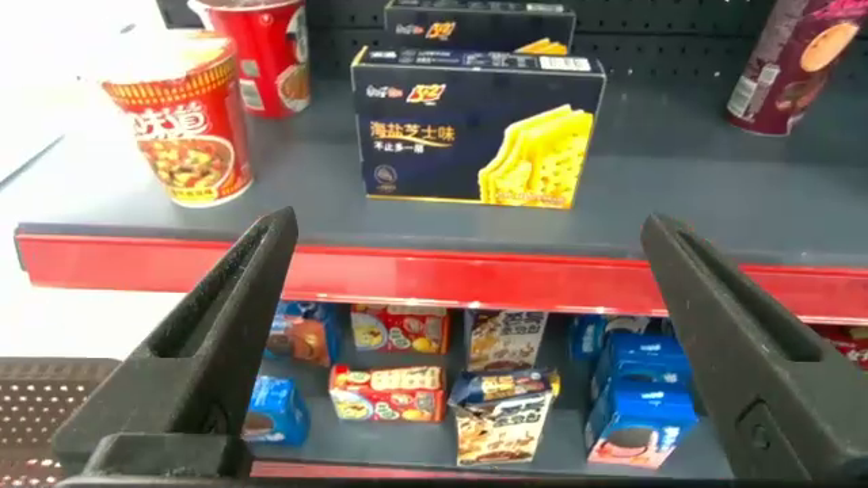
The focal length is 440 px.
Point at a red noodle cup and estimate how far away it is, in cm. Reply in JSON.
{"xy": [172, 90], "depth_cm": 25.0}
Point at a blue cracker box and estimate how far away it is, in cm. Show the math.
Pixel: (475, 119)
Opposite edges: (356, 120), (591, 134)
Span in the image = √((591 - 356)² + (134 - 120)²) = 235 px
Physical span ≈ 14.6 cm
Depth = focal length · physical span / span in the image = 440 · 14.6 / 235 = 27.3 cm
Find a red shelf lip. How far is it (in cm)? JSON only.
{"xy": [357, 275], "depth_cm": 28.4}
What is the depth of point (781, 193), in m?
0.337
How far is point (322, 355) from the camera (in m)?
0.632
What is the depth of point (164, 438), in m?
0.060
